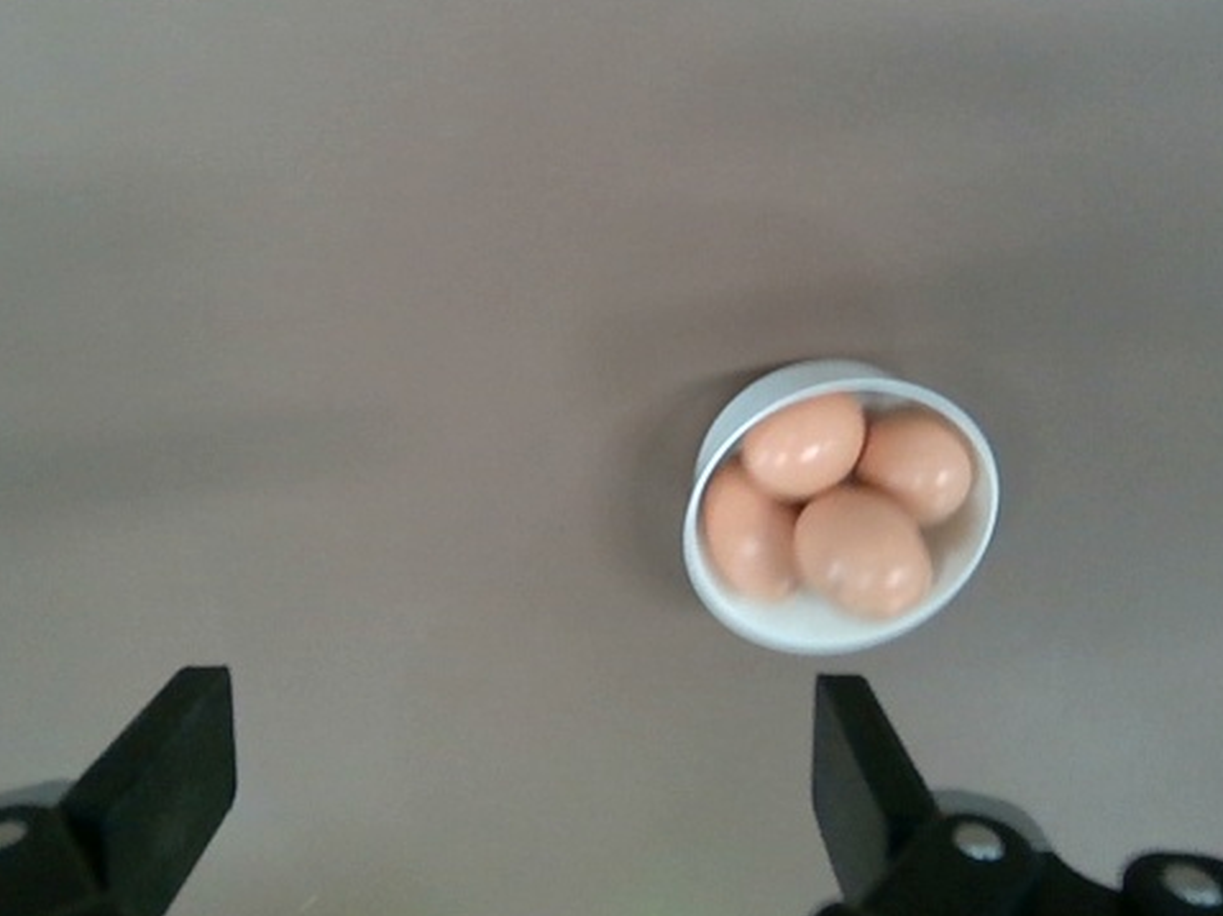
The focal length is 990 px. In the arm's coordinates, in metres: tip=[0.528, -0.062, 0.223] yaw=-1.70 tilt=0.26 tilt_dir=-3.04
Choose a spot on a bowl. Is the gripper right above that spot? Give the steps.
Bowl: at (758, 607)
Where the gripper would land: (525, 278)
Error right in the picture ~ 0.087 m
Error up in the picture ~ -0.127 m
Picture right, in the arm's axes = (cos(yaw), sin(yaw)) = (cos(-1.70), sin(-1.70)) = (-0.129, -0.992)
Picture up, in the arm's axes = (-sin(yaw), cos(yaw)) = (0.992, -0.129)
Move = error right * picture right + error up * picture up = 0.087 * (-0.129, -0.992) + (-0.127) * (0.992, -0.129) = (-0.137, -0.070) m
Goal = tip + move = (0.528, -0.062) + (-0.137, -0.070) = (0.391, -0.132) m
Length of the move = sqrt((-0.137)**2 + (-0.070)**2) = 0.154 m
Lined up (within 0.02 m)? 0.154 >= 0.02, so no
